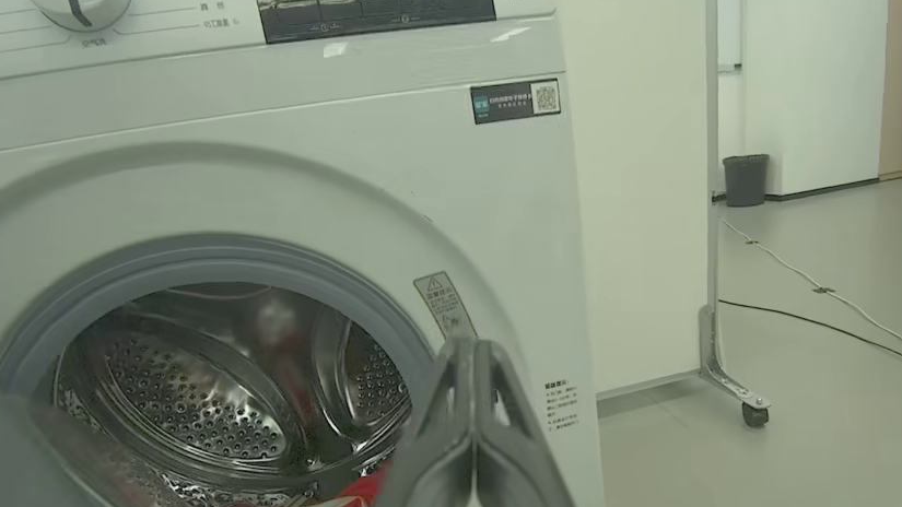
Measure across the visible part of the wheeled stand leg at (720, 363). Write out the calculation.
True size ≈ 21.3 cm
Edges: (699, 328), (757, 426)
Size in pixels = sqrt((757 - 699)^2 + (426 - 328)^2) = 114 px
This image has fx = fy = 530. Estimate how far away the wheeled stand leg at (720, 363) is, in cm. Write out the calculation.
Distance from the camera = focal length * true size / size in pixels = 530 * 21.3 / 114 = 99.0 cm
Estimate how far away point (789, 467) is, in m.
0.887
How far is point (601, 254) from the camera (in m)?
0.976
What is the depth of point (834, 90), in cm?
236.9
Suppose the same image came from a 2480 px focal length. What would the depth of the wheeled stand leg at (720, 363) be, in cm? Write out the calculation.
Distance from the camera = focal length * true size / size in pixels = 2480 * 21.3 / 114 = 463.4 cm
